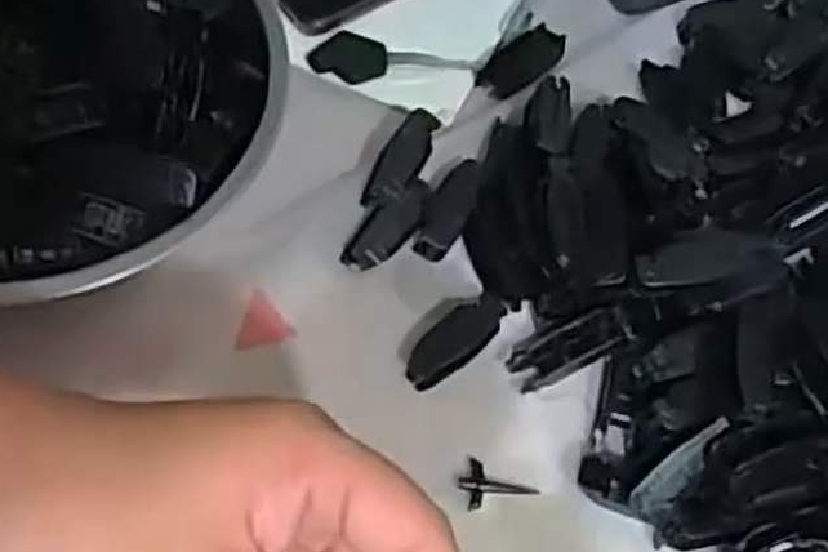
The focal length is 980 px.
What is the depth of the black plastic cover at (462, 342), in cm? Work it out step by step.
Endpoints: (408, 381), (498, 299)
True span ~ 5.1 cm
Span in the image = sqrt((498 - 408)**2 + (381 - 299)**2) = 122 px
Distance = focal length * true span / span in the image = 980 * 5.1 / 122 = 41.0 cm
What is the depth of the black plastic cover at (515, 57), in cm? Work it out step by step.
Endpoints: (481, 87), (561, 34)
True span ~ 4.7 cm
Span in the image = sqrt((561 - 481)**2 + (87 - 34)**2) = 96 px
Distance = focal length * true span / span in the image = 980 * 4.7 / 96 = 48.0 cm
